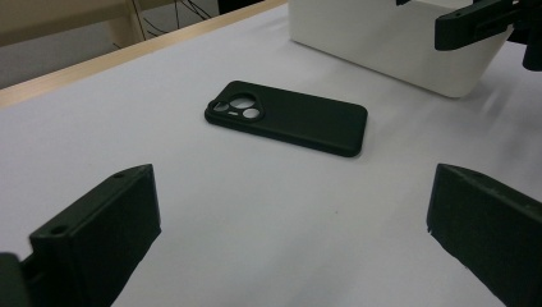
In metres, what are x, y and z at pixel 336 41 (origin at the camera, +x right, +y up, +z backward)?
(0.090, 0.154, -0.381)

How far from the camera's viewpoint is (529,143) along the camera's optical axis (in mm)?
281

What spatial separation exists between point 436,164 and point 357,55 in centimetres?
18.6

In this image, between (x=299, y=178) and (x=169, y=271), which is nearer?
(x=169, y=271)

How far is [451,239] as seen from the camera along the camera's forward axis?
0.081 meters

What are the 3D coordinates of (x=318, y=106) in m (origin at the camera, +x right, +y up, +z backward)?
(0.052, 0.051, -0.302)

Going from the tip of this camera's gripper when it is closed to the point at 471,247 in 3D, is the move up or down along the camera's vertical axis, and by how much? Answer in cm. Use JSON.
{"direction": "down", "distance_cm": 1.8}

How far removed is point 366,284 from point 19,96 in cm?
46.0

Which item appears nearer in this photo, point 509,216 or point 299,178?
point 509,216

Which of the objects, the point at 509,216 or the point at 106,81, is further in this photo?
the point at 106,81

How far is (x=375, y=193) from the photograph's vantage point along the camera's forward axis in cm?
23.3

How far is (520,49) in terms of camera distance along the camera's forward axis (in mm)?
436

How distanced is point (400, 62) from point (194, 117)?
254 mm

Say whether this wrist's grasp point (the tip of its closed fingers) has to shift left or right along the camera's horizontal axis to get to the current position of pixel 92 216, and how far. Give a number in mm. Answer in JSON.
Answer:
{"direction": "left", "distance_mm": 50}

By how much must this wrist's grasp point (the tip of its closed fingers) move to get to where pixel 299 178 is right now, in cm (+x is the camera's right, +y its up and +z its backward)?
(1.6, -1.4, -13.0)

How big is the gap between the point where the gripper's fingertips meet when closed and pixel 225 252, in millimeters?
111

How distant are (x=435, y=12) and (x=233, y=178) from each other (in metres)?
0.265

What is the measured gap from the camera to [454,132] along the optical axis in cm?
29.2

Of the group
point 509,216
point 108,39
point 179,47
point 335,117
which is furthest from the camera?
point 108,39

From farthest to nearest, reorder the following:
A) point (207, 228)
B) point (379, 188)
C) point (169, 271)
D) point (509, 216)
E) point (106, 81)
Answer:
point (106, 81), point (379, 188), point (207, 228), point (169, 271), point (509, 216)

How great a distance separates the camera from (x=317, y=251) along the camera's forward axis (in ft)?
0.645

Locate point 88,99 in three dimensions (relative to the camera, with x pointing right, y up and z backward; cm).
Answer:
(-21.6, 6.5, -32.6)

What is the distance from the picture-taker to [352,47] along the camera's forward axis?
37.0 cm

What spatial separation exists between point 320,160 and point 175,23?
2.279m

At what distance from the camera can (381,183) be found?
9.48 inches

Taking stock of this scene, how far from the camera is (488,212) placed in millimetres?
68

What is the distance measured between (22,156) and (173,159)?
142mm
